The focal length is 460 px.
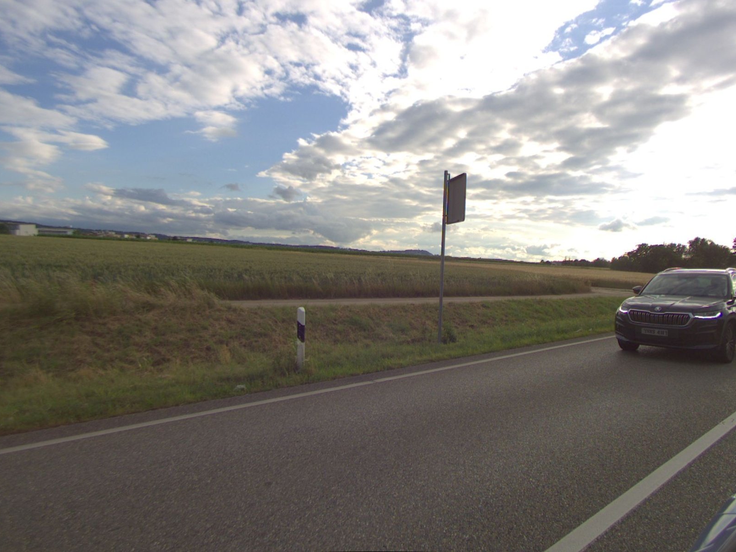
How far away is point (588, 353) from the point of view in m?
8.50

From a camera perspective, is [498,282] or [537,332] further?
[498,282]

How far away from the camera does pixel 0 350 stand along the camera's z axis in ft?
24.0

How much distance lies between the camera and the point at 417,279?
779 inches

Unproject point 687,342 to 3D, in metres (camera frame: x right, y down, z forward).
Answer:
(5.58, 1.11, 7.87)

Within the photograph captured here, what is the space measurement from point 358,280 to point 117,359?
11798mm

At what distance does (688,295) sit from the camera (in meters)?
8.44

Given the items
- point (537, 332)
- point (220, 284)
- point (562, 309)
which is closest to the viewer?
point (537, 332)

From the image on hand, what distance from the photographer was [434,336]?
11.0 m

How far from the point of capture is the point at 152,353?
830 cm

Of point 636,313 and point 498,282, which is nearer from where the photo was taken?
point 636,313

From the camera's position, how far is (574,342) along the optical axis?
32.3 feet

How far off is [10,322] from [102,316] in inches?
53.3

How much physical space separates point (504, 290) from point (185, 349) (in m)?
17.5

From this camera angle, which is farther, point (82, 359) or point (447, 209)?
point (447, 209)

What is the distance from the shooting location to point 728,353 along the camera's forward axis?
7772 millimetres

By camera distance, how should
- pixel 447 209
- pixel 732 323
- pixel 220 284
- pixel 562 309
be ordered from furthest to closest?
pixel 562 309
pixel 220 284
pixel 447 209
pixel 732 323

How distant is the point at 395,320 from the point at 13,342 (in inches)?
318

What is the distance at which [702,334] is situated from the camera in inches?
303

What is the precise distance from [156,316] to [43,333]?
1.90m

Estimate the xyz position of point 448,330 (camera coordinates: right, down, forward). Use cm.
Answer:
(189, 123, 1072)

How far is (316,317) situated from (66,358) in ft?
17.0

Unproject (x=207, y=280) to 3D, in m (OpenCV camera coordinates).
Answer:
(-4.93, 0.13, 14.16)
